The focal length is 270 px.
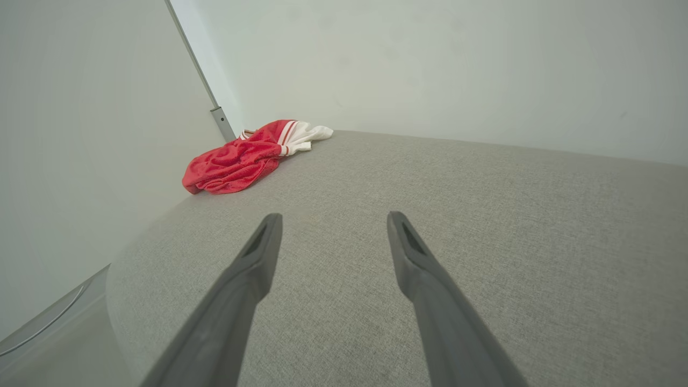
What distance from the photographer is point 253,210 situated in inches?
14.17

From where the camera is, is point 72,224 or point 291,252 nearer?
point 291,252

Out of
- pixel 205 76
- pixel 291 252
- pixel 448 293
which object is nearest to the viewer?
pixel 448 293

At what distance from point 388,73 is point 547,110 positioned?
0.320 metres

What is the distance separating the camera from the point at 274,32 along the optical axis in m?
0.730

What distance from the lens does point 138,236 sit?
435 millimetres

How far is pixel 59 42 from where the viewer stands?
659 mm

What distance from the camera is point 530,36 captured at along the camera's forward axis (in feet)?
1.302

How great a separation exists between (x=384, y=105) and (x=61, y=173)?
0.934m

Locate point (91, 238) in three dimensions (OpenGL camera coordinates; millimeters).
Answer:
(-804, -85, -806)

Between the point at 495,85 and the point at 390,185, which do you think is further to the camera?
the point at 495,85

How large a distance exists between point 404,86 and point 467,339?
0.611 meters

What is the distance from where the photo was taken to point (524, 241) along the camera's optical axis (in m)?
0.210

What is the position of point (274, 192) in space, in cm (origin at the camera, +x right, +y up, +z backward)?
(-10.1, 2.9, -38.3)

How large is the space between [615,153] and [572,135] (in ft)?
0.226

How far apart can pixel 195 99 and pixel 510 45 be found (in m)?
1.007

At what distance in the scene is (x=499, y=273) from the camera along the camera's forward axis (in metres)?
0.194

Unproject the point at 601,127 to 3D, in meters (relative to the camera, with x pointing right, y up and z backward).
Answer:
(0.412, 0.135, -0.399)

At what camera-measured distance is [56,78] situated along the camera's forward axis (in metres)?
0.674

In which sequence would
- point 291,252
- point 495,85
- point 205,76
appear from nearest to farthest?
point 291,252, point 495,85, point 205,76

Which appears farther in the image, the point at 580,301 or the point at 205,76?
the point at 205,76

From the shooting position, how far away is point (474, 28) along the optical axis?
0.438 metres

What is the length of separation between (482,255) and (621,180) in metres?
0.177
